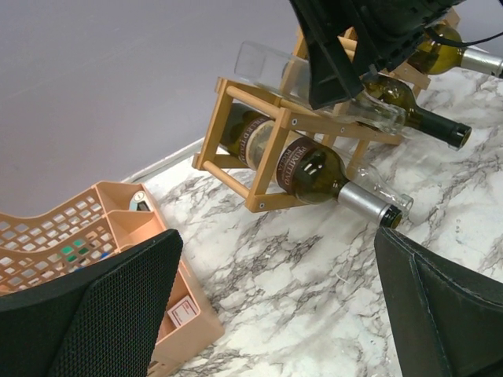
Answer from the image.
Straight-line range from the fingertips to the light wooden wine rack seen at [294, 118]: 0.243 m.
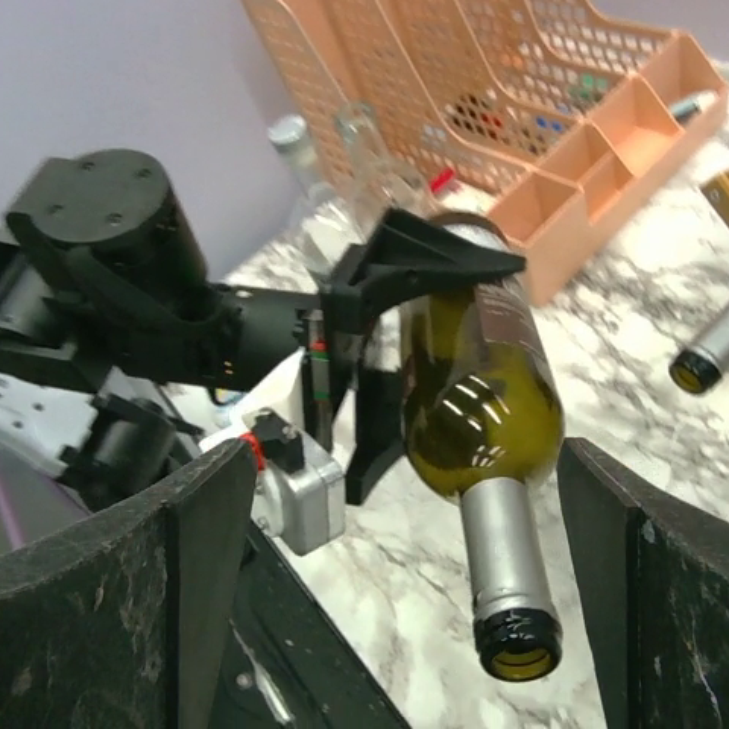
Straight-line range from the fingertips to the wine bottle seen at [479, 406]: 0.127 m.
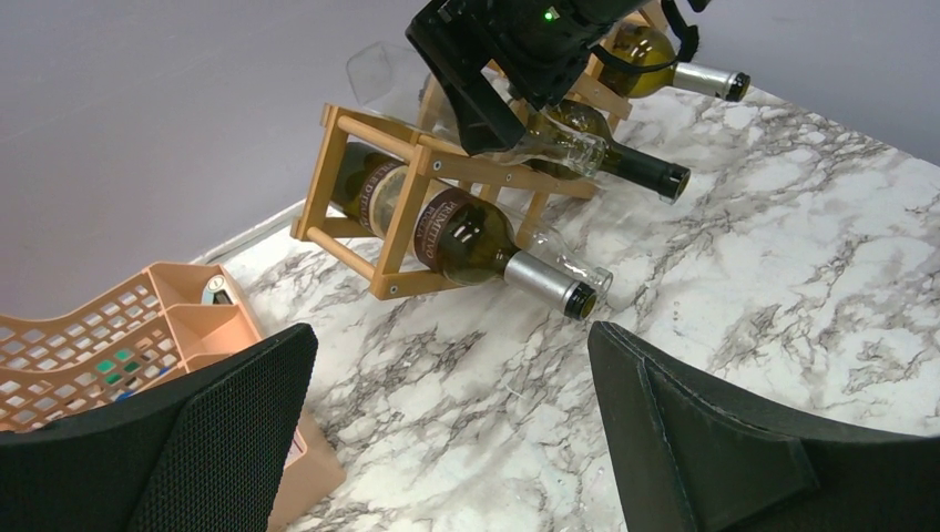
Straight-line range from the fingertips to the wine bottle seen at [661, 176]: 0.326 m.
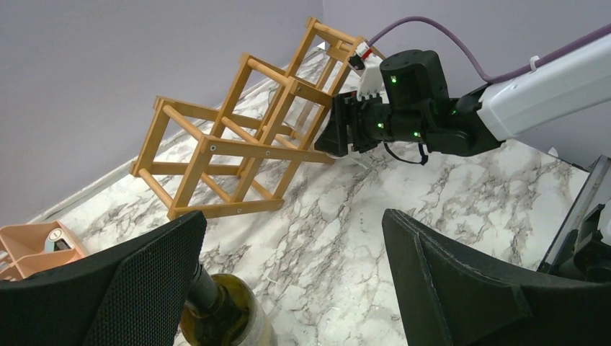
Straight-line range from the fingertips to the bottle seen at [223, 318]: 0.183 m.
